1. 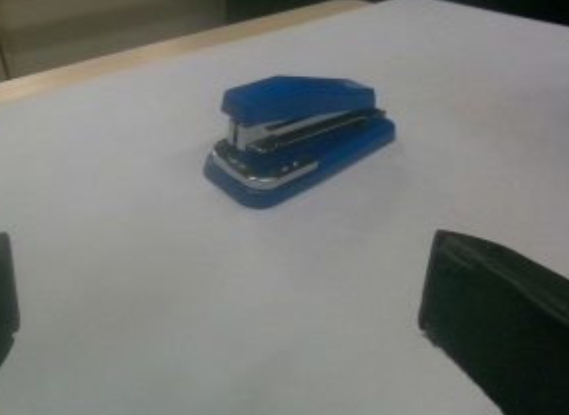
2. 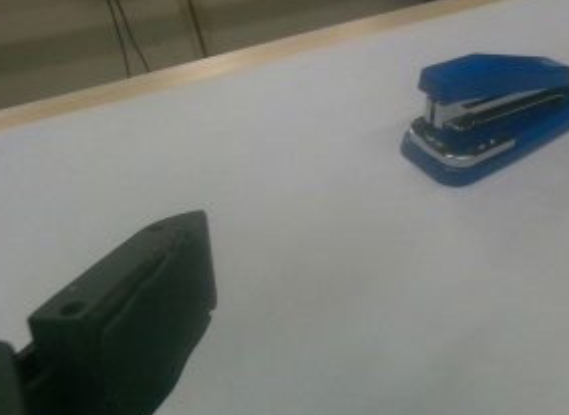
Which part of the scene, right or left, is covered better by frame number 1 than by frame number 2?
right
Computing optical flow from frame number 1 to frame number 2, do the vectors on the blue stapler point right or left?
right
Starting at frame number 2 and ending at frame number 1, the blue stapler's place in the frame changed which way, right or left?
left
